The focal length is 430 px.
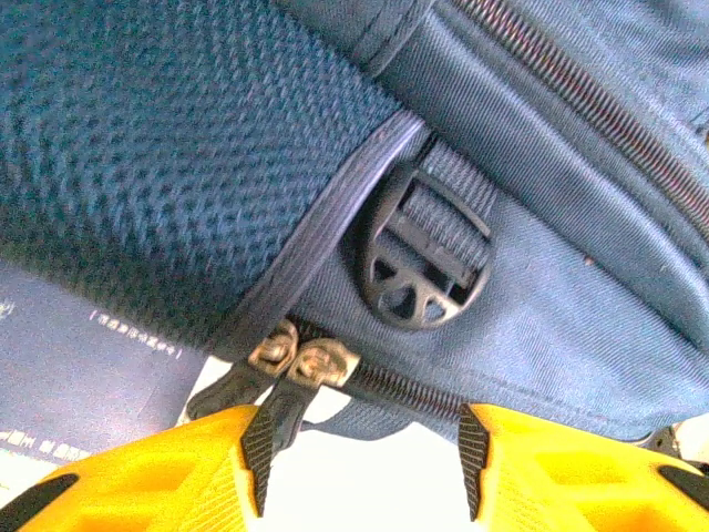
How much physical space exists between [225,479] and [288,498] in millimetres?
227

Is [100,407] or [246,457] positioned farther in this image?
[100,407]

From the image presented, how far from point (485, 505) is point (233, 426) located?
1.91 inches

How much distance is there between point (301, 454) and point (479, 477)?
217 mm

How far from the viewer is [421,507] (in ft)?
1.042

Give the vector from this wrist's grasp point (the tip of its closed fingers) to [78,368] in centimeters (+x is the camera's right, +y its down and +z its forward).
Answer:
(-13.7, 1.5, 11.2)

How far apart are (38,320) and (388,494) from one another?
0.242 metres

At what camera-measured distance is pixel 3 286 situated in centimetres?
19.7

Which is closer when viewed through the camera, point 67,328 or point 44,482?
point 44,482

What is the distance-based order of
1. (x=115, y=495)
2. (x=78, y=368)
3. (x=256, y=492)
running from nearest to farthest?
1. (x=115, y=495)
2. (x=256, y=492)
3. (x=78, y=368)

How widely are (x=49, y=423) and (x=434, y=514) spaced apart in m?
0.263

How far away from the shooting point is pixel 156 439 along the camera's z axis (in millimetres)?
74

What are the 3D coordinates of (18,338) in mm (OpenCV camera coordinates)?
(-156, 33, 195)

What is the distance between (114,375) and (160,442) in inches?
6.65

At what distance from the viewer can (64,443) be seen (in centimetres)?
19.8

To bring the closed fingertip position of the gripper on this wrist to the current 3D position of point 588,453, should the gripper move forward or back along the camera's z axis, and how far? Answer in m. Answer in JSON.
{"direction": "back", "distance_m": 0.025}

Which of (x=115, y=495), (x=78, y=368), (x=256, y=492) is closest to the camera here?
(x=115, y=495)

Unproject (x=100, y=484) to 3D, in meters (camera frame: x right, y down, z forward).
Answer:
(-0.037, 0.031, 0.061)

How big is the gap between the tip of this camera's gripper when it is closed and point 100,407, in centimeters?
17.5

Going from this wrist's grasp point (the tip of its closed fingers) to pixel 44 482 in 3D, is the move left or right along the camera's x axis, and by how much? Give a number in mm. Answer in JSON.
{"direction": "left", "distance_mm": 48}

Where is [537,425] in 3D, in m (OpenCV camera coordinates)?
(0.033, 0.029, 0.078)

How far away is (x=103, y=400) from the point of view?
210 millimetres

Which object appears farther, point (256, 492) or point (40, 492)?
point (256, 492)

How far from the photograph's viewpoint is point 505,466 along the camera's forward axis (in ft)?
0.221

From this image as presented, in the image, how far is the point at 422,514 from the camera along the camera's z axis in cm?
31.7

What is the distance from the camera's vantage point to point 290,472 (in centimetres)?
26.7

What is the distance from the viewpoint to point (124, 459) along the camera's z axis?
68 millimetres
